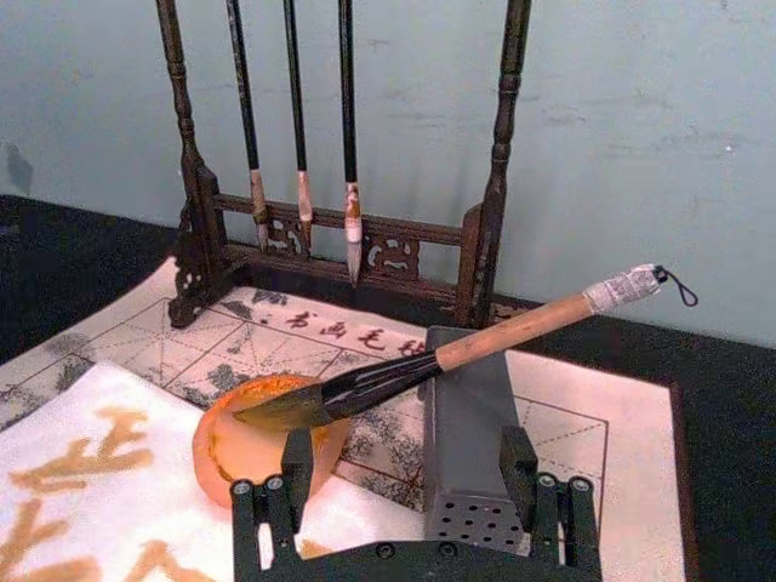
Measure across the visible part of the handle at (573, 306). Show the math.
True size: about 11.1 cm
Edge pixels: (436, 358), (655, 276)
Apparent size = sqrt((655 - 436)^2 + (358 - 276)^2) = 234 px
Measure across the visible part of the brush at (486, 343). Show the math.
True size: about 23.8 cm
Edge pixels: (258, 426), (665, 279)
Apparent size = sqrt((665 - 258)^2 + (426 - 279)^2) = 433 px
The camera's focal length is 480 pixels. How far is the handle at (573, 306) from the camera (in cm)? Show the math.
Distance = focal length * true size / apparent size = 480 * 11.1 / 234 = 22.8 cm
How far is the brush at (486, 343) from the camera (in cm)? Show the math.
Distance = focal length * true size / apparent size = 480 * 23.8 / 433 = 26.4 cm
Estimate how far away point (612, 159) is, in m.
0.380
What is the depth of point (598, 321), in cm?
42.8
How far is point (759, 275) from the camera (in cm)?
37.4
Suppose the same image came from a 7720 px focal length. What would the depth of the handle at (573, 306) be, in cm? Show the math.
Distance = focal length * true size / apparent size = 7720 * 11.1 / 234 = 366.2 cm
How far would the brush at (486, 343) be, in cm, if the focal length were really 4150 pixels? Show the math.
Distance = focal length * true size / apparent size = 4150 * 23.8 / 433 = 228.1 cm
